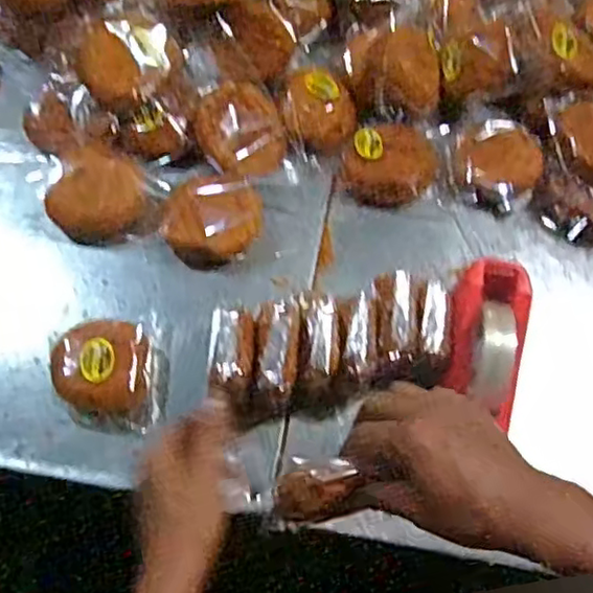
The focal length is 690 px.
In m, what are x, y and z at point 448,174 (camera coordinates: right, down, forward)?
(0.172, -0.139, 0.771)

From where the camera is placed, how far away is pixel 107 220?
746 millimetres

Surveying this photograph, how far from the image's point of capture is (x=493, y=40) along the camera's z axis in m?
0.782

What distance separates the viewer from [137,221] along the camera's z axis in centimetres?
74.6

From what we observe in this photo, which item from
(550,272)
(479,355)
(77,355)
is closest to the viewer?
(479,355)

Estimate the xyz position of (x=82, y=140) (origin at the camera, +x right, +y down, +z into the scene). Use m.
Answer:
(-0.241, -0.175, 0.772)

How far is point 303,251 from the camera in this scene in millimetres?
754

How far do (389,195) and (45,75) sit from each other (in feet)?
1.389

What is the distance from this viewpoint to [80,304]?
0.722 m

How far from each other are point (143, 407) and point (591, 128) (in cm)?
55.4

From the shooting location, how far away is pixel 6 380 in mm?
686

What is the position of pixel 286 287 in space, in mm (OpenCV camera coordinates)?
(-11, -10, 740)

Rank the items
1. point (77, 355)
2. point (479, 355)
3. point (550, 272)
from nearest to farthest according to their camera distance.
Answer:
point (479, 355)
point (77, 355)
point (550, 272)

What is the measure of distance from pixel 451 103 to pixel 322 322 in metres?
0.337

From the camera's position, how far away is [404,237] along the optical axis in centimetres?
75.9

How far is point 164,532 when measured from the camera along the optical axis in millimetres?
460

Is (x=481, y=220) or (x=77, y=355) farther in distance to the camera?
(x=481, y=220)

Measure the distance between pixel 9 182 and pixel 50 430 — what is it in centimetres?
28.8

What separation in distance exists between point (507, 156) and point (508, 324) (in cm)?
25.0

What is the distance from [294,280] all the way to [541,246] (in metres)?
0.271

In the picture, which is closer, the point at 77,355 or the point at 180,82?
the point at 77,355

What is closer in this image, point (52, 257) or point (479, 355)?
point (479, 355)

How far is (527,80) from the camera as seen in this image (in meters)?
0.747
